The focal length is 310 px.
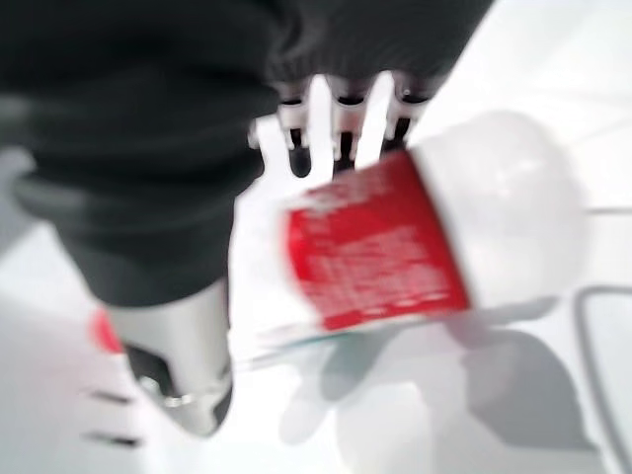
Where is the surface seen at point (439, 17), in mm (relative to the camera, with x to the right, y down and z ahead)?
(29, -49, 65)

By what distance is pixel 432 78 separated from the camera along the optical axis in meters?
0.09

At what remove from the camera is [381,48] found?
2.88 inches

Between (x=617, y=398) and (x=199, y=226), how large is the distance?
7.62 inches

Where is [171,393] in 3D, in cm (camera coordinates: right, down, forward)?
(-4.1, 4.4, 9.8)

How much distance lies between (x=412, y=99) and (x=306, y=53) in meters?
0.07

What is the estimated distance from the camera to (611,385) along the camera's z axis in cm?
14.1

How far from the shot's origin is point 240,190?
6.6 centimetres

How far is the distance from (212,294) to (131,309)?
0.74 inches

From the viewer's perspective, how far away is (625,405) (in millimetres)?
136

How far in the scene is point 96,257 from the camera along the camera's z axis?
0.06m

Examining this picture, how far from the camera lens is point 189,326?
8.3 centimetres

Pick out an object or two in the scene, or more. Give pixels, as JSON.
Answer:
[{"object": "red label", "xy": [374, 243]}]

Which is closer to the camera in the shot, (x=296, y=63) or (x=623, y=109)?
(x=296, y=63)

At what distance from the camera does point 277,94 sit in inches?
2.61

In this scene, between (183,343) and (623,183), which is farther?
(623,183)

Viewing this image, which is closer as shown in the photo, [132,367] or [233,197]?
[233,197]

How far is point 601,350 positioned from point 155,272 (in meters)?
0.20
